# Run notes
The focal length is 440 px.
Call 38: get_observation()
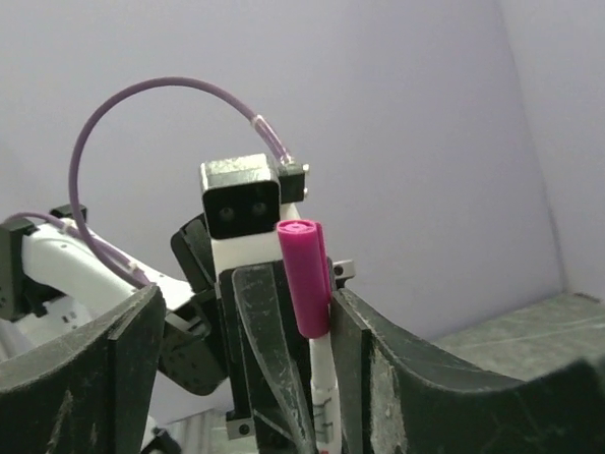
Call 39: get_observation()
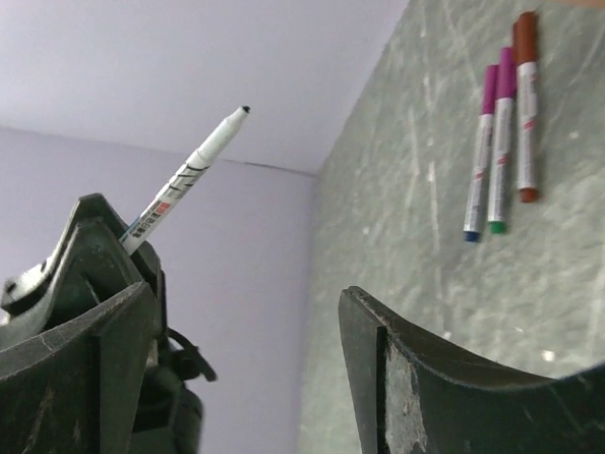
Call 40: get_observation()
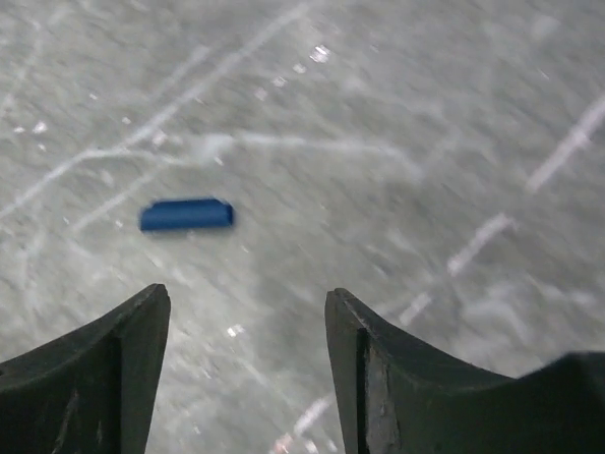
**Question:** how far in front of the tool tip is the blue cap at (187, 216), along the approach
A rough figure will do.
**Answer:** 5 centimeters

